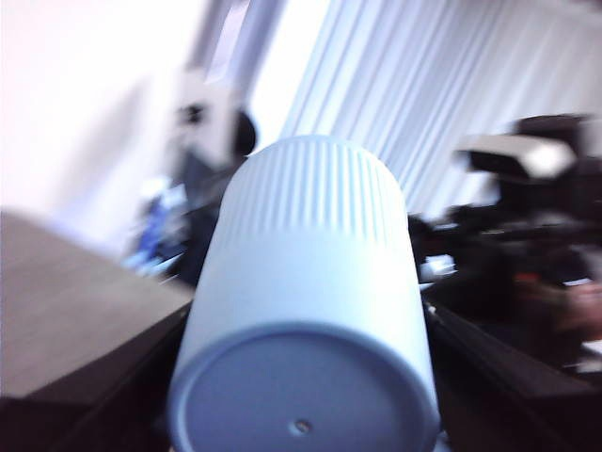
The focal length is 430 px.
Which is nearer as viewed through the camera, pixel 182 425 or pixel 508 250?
pixel 182 425

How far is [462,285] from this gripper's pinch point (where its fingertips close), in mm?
137

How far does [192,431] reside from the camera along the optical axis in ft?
0.289

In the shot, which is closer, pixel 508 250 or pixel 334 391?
pixel 334 391

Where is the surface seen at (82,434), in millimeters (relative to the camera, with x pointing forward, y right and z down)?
(74, -39, 36)

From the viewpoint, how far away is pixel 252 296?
8.4 centimetres

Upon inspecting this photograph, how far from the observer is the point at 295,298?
0.268 ft

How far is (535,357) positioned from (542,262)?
0.163ft

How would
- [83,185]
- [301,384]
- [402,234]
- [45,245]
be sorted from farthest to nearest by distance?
[83,185], [45,245], [402,234], [301,384]

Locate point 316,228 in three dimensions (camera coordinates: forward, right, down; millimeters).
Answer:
(99, 2, 0)

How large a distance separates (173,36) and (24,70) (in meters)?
0.578

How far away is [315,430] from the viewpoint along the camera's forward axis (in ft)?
0.285

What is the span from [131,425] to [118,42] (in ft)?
3.812

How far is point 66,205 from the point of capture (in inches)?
44.47

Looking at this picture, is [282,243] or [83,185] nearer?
[282,243]

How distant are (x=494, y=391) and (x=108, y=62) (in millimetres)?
1174

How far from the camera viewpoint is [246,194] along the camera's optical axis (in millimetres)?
118

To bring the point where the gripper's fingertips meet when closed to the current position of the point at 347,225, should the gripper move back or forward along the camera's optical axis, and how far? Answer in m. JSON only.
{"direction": "back", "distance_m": 0.031}

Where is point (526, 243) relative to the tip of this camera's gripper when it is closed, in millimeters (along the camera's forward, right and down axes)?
(102, 119, -18)

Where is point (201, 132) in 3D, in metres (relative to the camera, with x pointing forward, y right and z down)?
(1.299, -0.323, -0.286)

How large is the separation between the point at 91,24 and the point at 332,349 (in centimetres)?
108.3

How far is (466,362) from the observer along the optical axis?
0.321ft

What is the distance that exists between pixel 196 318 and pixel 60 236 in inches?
39.16

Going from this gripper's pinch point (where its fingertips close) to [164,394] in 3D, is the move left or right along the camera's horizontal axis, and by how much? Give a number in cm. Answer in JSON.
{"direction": "left", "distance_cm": 3.4}

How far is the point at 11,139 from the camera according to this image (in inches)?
33.57

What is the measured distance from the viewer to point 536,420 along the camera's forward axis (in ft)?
0.246

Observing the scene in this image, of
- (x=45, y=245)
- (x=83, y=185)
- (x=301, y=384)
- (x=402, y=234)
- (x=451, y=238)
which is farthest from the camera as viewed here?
(x=83, y=185)
